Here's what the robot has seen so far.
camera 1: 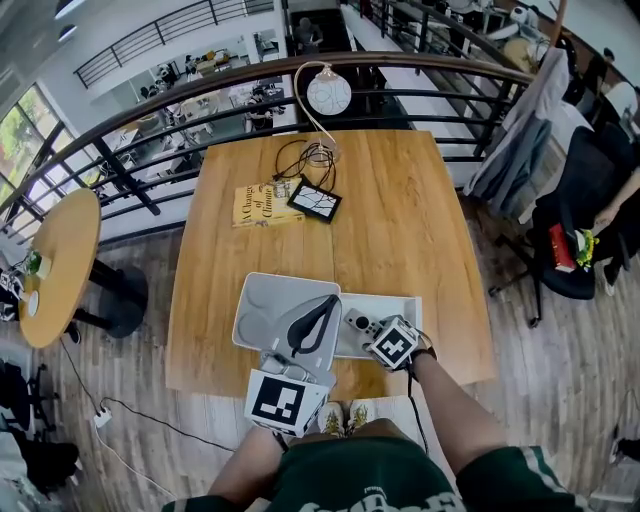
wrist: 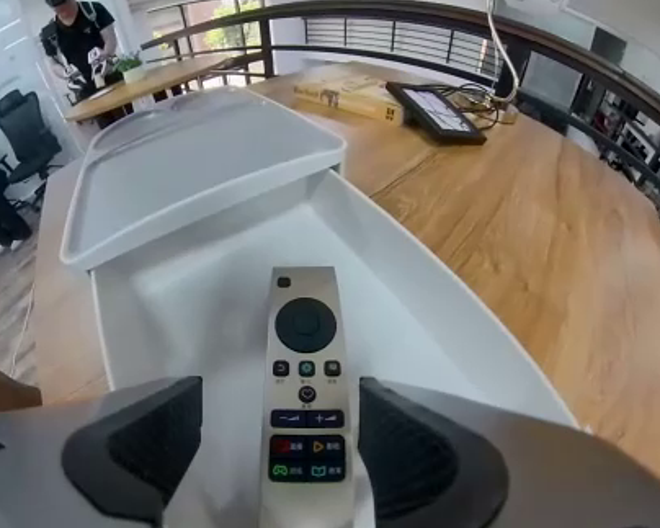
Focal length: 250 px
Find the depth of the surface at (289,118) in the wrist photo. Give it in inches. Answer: 7.3
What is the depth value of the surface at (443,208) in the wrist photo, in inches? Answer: 9.9
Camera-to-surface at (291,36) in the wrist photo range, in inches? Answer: 205.5
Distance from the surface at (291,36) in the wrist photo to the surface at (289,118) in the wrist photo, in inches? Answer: 309.1
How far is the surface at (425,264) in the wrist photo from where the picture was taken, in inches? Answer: 5.2
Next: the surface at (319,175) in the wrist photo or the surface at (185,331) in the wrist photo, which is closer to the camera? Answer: surface at (185,331) in the wrist photo
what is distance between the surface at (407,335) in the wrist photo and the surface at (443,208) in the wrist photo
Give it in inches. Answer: 6.1
